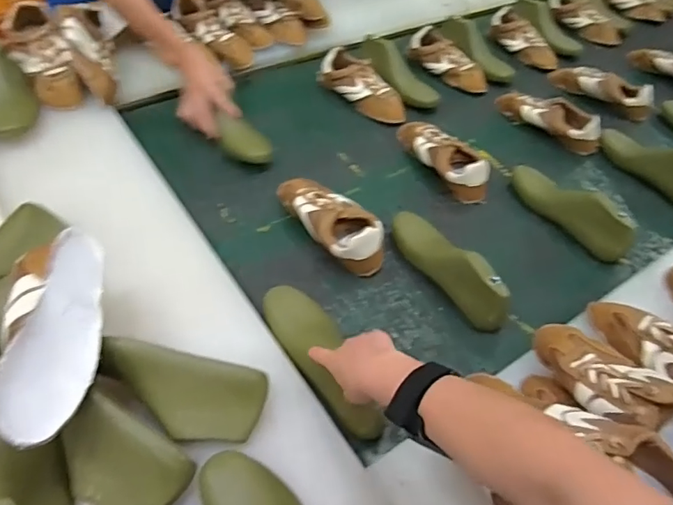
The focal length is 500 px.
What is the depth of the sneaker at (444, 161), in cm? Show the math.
Opposite edges: (406, 122), (485, 199)
Physical span across the line of sight ≈ 21.2 cm
Span in the image = √((485 − 406)² + (199 − 122)²) = 110 px
Distance from the camera = focal length × physical span / span in the image = 500 × 21.2 / 110 = 96.4 cm
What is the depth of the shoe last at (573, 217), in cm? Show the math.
Opposite edges: (514, 166), (627, 252)
Physical span across the line of sight ≈ 25.0 cm
Span in the image = √((627 − 514)² + (252 − 166)²) = 142 px
Distance from the camera = focal length × physical span / span in the image = 500 × 25.0 / 142 = 88.0 cm
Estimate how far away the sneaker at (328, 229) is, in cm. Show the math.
Opposite edges: (281, 183), (380, 269)
Physical span across the line of sight ≈ 21.7 cm
Span in the image = √((380 − 281)² + (269 − 183)²) = 131 px
Distance from the camera = focal length × physical span / span in the image = 500 × 21.7 / 131 = 82.8 cm
